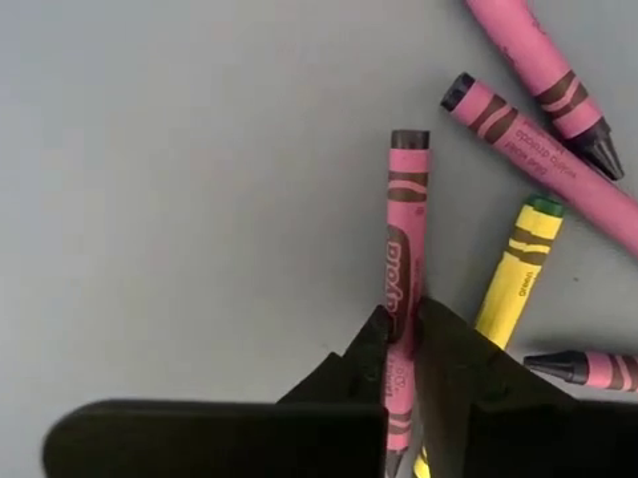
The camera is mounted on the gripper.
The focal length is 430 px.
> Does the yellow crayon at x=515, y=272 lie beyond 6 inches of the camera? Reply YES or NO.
NO
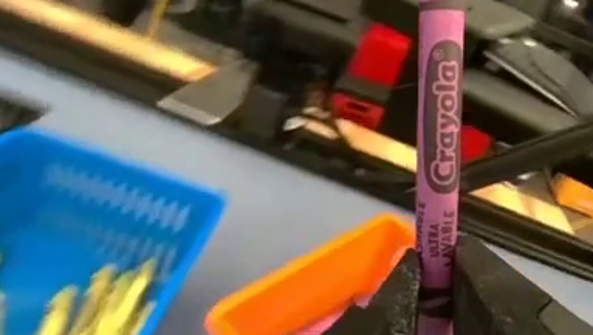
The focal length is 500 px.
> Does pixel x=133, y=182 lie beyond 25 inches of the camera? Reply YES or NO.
NO
